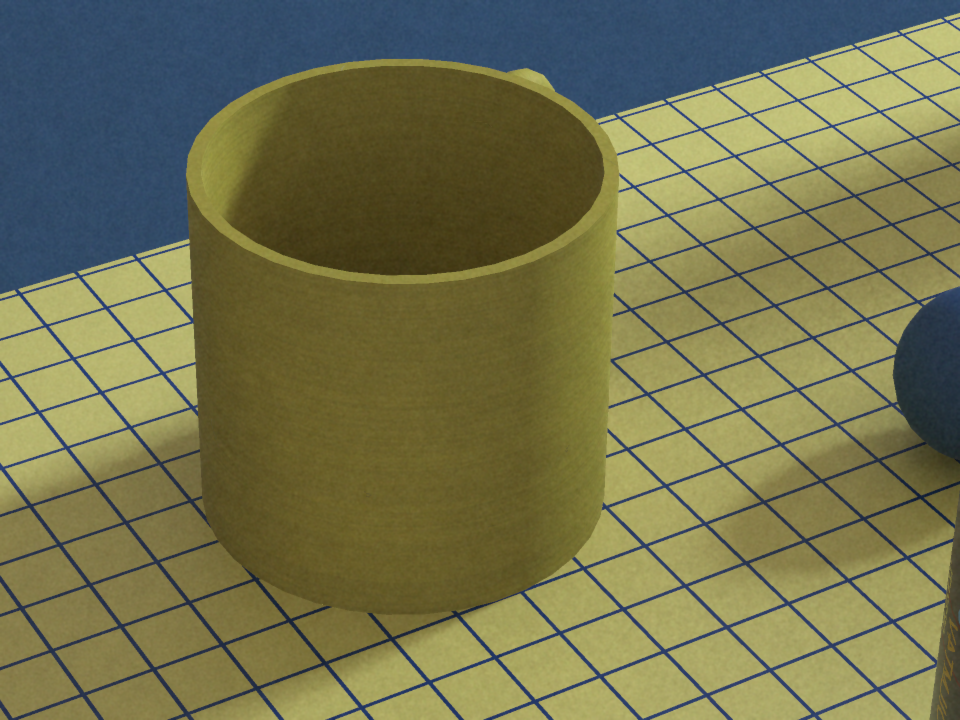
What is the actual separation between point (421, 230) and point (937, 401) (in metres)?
0.120

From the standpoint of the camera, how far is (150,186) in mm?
1155

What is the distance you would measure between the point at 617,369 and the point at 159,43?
1.545 ft

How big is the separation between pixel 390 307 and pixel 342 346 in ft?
0.046

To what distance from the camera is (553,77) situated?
123.4 cm

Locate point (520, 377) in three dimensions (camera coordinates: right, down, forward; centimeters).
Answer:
(0.8, 0.3, 59.5)

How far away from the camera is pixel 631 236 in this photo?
0.741 m

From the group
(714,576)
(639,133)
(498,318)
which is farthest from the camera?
(639,133)

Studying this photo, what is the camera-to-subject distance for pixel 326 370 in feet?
1.930

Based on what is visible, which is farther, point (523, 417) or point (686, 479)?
point (686, 479)

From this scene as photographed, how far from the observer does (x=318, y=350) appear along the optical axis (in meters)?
0.586

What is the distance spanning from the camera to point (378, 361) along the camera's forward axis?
1.917ft

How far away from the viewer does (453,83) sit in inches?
25.37

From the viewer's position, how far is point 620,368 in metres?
0.695

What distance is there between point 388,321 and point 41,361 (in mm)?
143

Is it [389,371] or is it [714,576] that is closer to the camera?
[389,371]

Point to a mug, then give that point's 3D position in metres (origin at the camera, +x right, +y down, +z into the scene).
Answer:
(403, 378), at (-0.015, 0.004, 0.587)

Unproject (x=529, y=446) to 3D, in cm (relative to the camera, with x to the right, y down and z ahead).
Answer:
(1.0, 1.8, 60.7)
